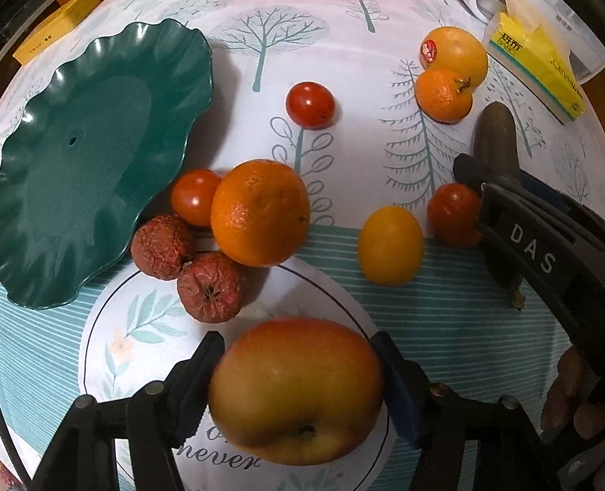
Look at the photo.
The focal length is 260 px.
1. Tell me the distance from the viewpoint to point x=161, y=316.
12.3 cm
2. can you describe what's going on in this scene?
a black gripper is reaching over a table with a patterned cloth, with a big red and yellow fruit between its jaws. other fruit, including an orange and some small red and yellow ones, is scattered around. there's a green wavy-edged dish on the left and a yellow package at the top right.
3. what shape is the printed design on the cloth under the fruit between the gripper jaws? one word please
circle
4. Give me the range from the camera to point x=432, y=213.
12.3 cm
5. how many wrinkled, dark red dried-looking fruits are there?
two of them
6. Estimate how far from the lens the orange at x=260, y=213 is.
9.2 cm
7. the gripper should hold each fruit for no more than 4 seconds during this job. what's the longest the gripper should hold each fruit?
it should hold each fruit for 4 seconds at most.
